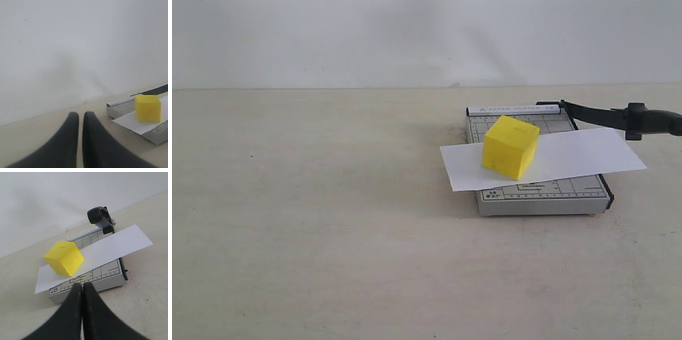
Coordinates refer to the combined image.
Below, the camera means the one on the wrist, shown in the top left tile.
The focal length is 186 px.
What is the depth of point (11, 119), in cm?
66.3
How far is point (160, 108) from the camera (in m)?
0.52
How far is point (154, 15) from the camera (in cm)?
84.6
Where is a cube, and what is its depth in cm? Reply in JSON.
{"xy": [148, 108], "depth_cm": 52.1}
